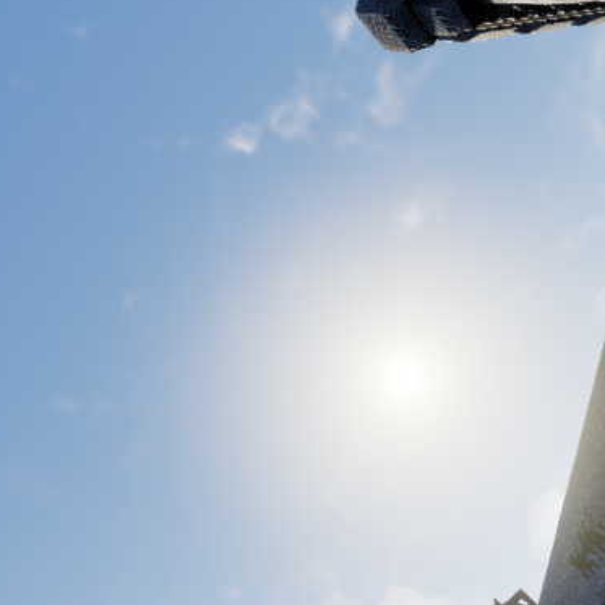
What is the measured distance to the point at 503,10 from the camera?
12065 millimetres

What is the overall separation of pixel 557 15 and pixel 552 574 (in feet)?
66.0

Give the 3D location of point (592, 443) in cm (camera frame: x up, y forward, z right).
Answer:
(-467, 1546, 957)

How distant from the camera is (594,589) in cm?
1744

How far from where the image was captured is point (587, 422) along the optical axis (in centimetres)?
1540

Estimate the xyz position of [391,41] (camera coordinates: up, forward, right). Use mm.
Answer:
(6619, 13937, 2456)

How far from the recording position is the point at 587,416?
15.3 metres

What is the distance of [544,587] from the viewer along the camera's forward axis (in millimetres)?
20223

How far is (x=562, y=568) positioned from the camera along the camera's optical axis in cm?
1875

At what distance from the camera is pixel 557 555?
18.8 meters

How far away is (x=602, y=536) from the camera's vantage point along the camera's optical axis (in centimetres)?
1626

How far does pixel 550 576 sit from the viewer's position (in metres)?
19.6

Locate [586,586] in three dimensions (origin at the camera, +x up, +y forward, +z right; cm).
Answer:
(-1106, 1778, 1104)
